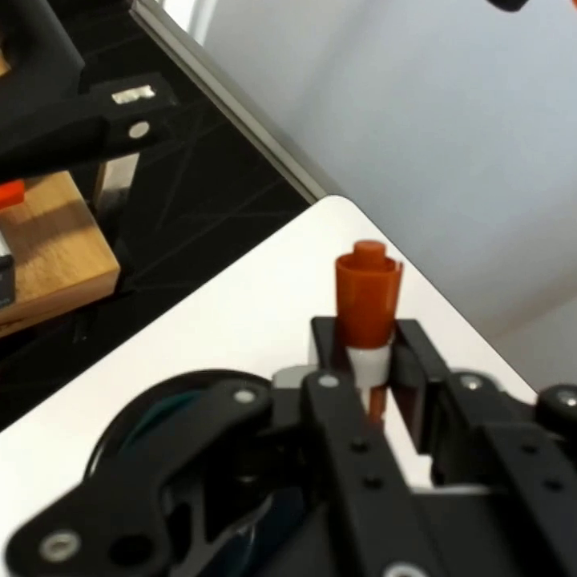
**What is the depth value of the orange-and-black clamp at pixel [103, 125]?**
23.1 centimeters

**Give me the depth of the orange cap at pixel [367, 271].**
16.8 centimeters

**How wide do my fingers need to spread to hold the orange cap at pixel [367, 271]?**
1.7 centimeters

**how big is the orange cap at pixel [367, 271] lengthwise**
3.1 centimeters

